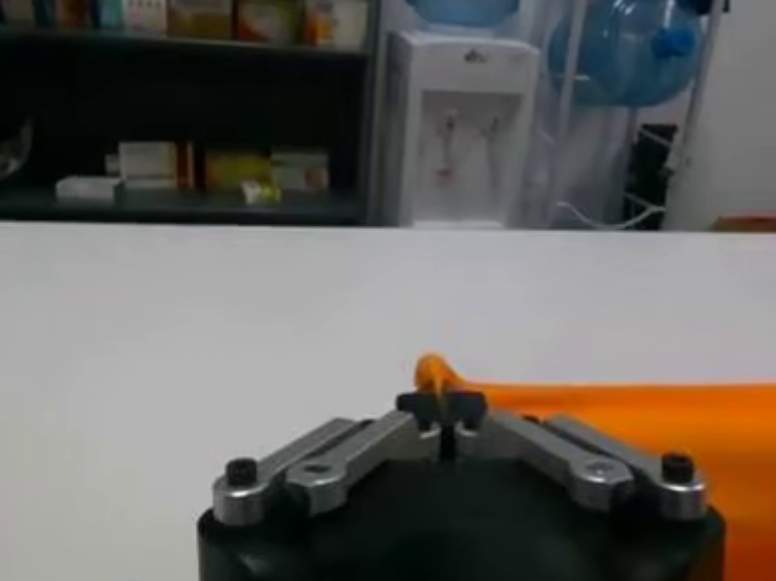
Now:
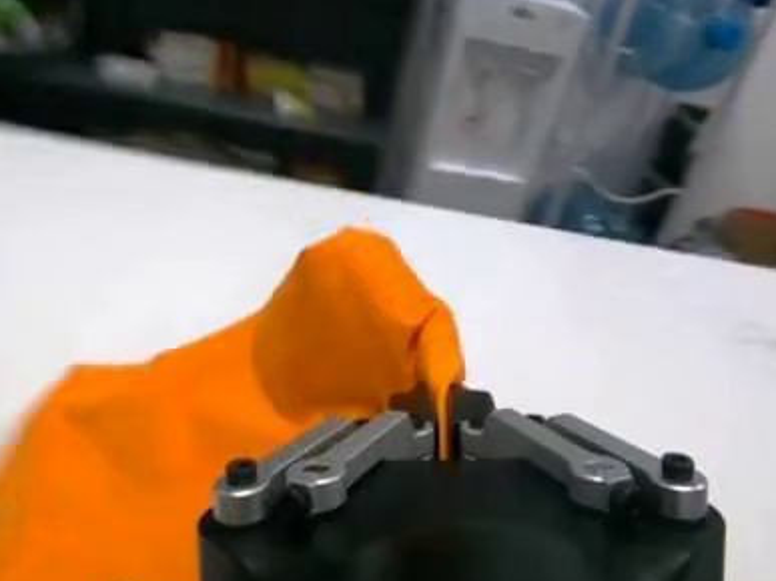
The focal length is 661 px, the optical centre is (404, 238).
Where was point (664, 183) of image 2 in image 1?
[647, 205]
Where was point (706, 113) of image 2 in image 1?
[673, 130]
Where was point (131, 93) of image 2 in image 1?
[92, 206]
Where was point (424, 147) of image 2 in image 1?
[400, 210]
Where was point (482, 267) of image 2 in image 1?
[494, 278]
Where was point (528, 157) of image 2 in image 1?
[506, 202]
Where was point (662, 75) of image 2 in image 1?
[622, 93]
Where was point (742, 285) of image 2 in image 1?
[775, 254]
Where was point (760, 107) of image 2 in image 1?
[722, 115]
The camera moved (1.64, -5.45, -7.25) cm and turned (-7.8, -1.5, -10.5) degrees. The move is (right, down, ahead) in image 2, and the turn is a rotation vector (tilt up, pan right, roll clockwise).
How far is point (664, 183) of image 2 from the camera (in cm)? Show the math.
Match in image 1: (647, 205)
Lens distortion: small
With the camera's turn undone = (647, 205) rotated by (7.8, 1.5, 10.5) degrees = (680, 161)
Disparity in y = 161 - 183 = -22 px
Pixels from centre = 161 - 238 = -77 px
Depth = (focal length * move down - pixels from centre * move ahead) / disparity = (661 * (-5.45) - (-77) * (-7.25)) / (-22) = (-3602.45 - 558.25) / (-22) = -4160.7 / (-22) = 189.1 cm
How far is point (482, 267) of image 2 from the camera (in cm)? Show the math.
Match in image 1: (494, 278)
Lens distortion: small
With the camera's turn undone = (494, 278) rotated by (7.8, 1.5, 10.5) degrees = (511, 206)
Disparity in y = 206 - 267 = -61 px
Pixels from centre = 206 - 238 = -32 px
Depth = (focal length * move down - pixels from centre * move ahead) / disparity = (661 * (-5.45) - (-32) * (-7.25)) / (-61) = (-3602.45 - 232) / (-61) = -3834.45 / (-61) = 62.9 cm
